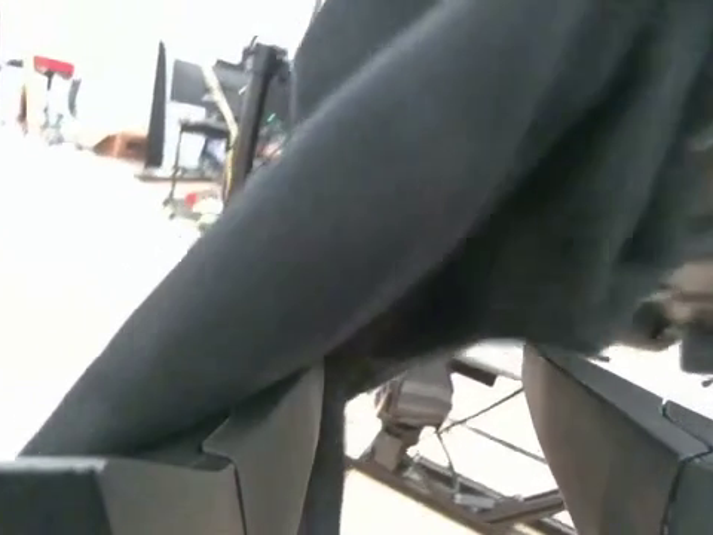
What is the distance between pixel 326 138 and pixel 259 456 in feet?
0.15

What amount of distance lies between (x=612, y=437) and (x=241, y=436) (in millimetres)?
54

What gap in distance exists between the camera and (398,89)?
0.235 ft

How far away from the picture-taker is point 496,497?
59.3 centimetres

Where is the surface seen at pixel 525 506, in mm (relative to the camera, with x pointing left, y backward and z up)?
(-195, -544, -276)

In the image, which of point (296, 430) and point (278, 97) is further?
point (278, 97)

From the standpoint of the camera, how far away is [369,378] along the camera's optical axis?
0.346 ft

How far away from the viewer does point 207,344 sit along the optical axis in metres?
0.07

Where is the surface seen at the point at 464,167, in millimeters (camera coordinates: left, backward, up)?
(-17, -73, 15)

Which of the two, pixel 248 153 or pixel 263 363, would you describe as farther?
pixel 248 153

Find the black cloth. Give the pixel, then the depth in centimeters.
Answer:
[462, 193], 7.5 centimeters

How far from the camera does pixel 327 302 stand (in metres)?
0.07

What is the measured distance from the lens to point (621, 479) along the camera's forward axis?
68 mm

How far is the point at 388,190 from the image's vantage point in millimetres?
72

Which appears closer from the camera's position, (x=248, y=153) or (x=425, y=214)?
(x=425, y=214)

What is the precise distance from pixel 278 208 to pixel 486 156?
0.108 ft

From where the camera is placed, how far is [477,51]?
0.07m

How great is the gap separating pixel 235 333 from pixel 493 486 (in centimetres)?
67.5
